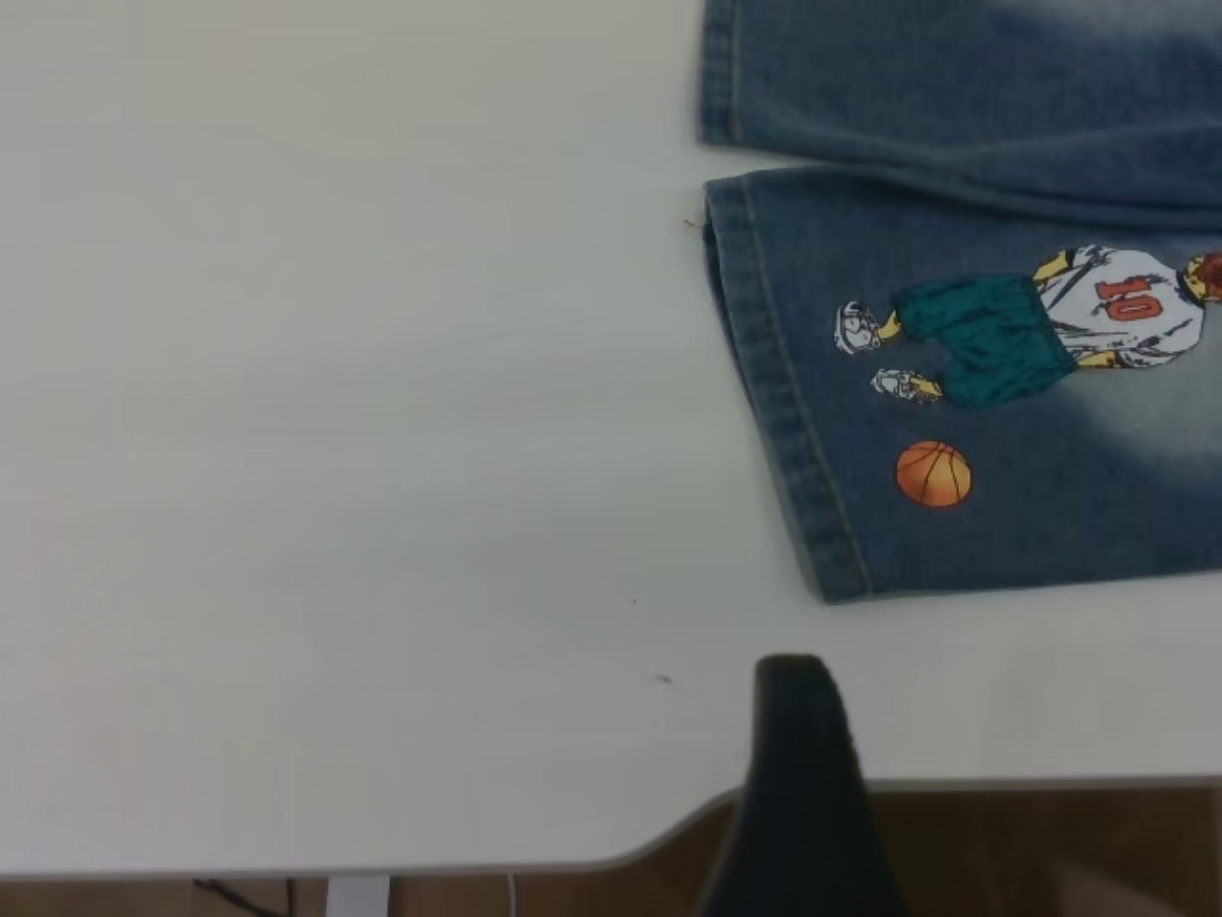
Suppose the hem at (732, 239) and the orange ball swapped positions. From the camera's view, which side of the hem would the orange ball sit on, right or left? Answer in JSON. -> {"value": "left"}
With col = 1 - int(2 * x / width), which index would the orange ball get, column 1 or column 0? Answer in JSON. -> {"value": "column 0"}
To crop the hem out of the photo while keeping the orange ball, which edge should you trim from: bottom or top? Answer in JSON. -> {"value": "top"}
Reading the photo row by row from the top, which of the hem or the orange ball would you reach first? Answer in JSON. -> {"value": "the hem"}
